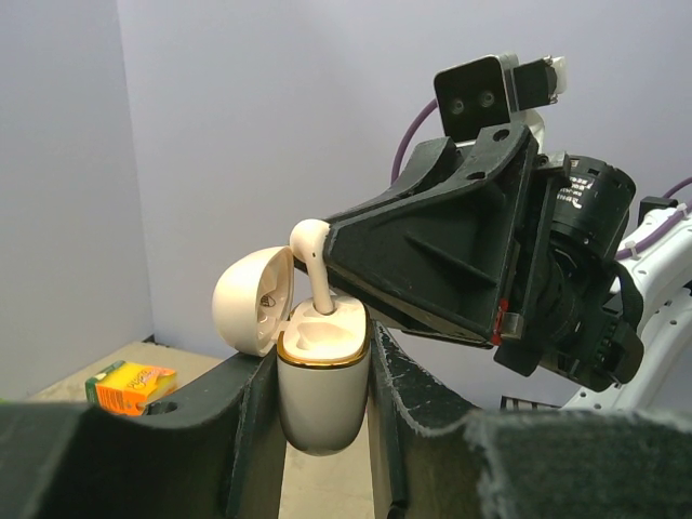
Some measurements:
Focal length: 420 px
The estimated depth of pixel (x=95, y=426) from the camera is 3.5 cm.
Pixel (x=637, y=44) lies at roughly 54.0 cm from the camera.
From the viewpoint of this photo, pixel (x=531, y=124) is 22.6 cm away.
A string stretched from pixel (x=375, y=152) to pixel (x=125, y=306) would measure 58.7 cm.
